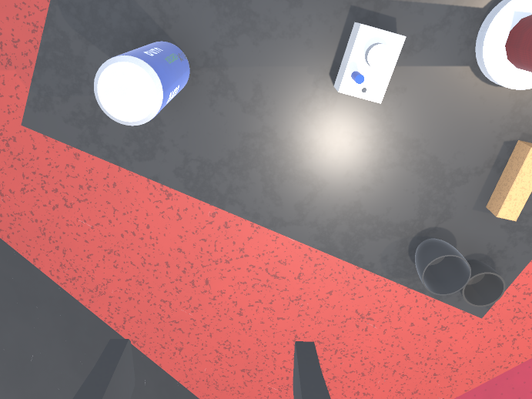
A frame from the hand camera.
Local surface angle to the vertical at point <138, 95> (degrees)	90
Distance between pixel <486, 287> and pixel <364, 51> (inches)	12.9
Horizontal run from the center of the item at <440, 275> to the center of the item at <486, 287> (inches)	2.4
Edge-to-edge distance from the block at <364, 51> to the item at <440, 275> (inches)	7.0
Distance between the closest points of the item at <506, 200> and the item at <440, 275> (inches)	2.1
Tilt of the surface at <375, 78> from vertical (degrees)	90
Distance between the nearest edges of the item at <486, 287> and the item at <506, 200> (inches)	2.5
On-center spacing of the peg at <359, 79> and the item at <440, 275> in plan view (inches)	9.5
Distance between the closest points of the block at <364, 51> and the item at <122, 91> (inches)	5.9
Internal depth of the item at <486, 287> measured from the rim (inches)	1.4
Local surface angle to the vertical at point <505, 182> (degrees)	0
